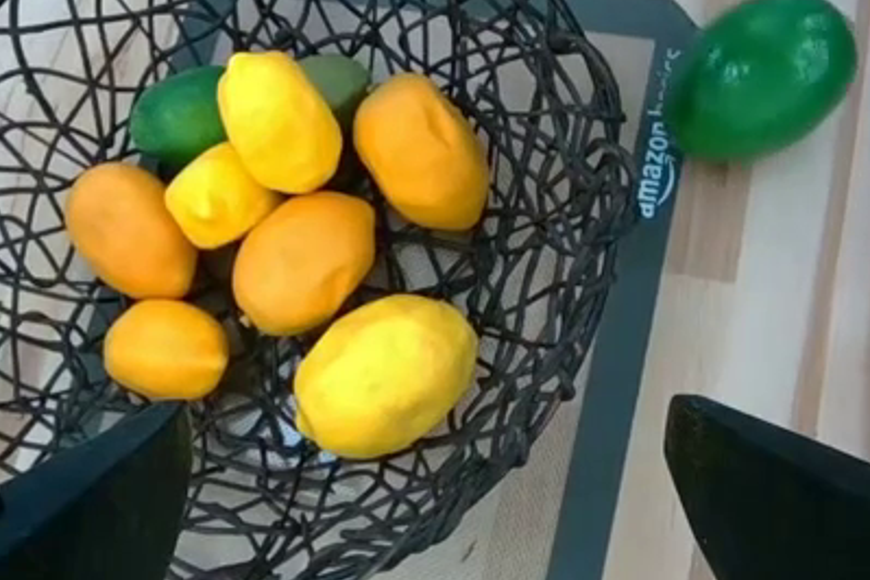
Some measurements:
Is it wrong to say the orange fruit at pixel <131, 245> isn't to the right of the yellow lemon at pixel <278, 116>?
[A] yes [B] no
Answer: B
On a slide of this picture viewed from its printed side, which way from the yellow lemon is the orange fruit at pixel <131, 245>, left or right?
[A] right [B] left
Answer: B
